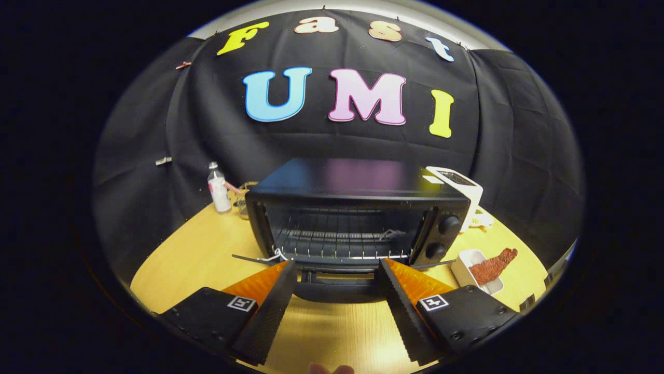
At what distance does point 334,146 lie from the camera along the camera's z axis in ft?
2.328

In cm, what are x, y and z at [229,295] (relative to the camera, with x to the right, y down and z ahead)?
(-6.1, 6.6, 6.3)

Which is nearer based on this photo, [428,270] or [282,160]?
[428,270]

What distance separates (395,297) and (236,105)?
88.2 cm

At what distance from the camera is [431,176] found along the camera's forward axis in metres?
0.290

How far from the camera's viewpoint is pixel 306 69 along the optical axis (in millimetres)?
548

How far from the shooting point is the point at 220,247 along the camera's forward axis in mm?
334

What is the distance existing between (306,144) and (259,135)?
0.221 metres

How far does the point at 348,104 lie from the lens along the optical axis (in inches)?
25.19

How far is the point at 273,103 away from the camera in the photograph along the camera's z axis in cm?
60.1

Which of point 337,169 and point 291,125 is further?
point 291,125

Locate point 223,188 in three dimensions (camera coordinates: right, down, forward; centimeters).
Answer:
(-37.9, -2.1, 47.7)

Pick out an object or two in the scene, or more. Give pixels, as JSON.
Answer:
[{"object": "food", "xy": [493, 265]}, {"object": "small clear bottle", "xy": [218, 188]}, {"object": "pale wooden counter", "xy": [197, 254]}, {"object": "wire rack", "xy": [340, 236]}, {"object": "toaster oven", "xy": [358, 218]}, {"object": "white dish", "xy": [469, 267]}]

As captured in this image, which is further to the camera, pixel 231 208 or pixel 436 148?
pixel 436 148

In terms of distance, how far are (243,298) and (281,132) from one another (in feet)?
2.378

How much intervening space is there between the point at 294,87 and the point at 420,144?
0.667 m

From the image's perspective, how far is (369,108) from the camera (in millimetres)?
654

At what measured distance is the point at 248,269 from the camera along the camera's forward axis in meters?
0.279
